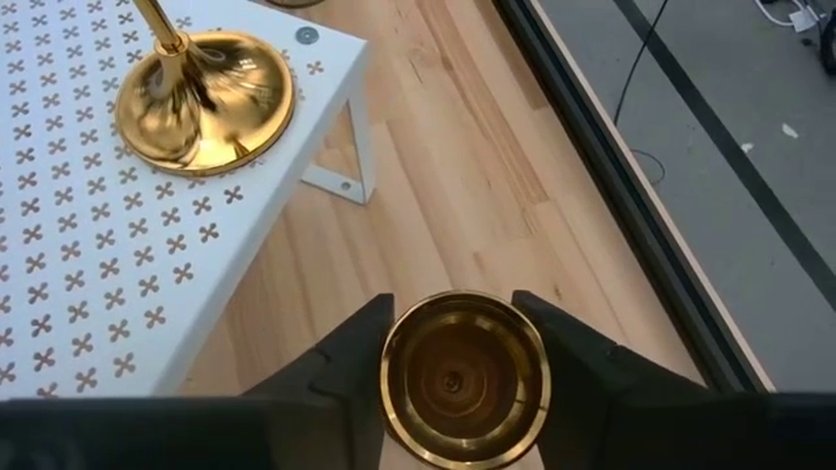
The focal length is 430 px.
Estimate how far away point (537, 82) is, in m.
0.352
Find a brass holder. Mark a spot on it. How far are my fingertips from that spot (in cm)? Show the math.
Where the fingertips would meet: pixel (454, 309), depth ≈ 10.9 cm
Brass holder: pixel (204, 102), depth ≈ 14.6 cm
Forward = object depth − fingertip depth = 14.6 − 10.9 = 3.7 cm
Right of the fingertips ≈ -8.3 cm
Down from the fingertips ≈ -6.5 cm
Distance = √(forward² + right² + down²) = √(3.7² + (-8.3)² + (-6.5)²) = 11.2 cm
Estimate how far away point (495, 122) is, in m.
0.337
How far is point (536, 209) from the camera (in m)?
0.315
